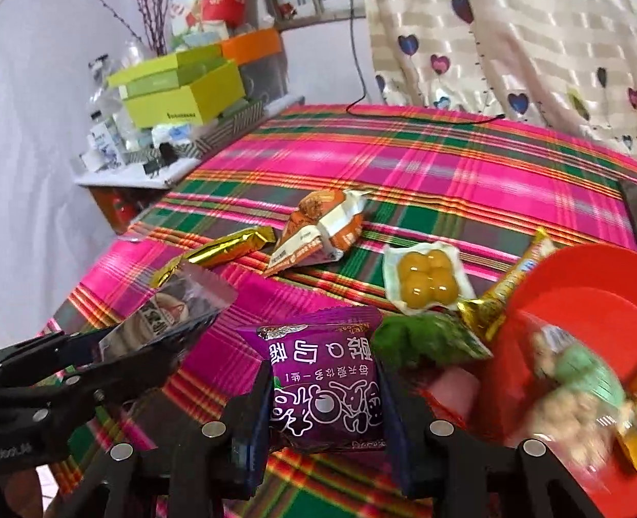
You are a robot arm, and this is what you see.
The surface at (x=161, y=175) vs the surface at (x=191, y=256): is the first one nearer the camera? no
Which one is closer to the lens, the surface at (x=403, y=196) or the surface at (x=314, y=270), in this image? the surface at (x=314, y=270)
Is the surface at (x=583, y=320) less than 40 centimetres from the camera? yes
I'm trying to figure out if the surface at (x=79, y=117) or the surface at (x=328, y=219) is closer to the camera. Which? the surface at (x=328, y=219)
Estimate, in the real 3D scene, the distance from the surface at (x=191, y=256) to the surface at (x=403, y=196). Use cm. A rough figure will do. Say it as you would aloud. twenty-three centimetres
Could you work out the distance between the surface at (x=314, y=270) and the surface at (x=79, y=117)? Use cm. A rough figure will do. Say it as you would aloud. one hundred sixteen centimetres
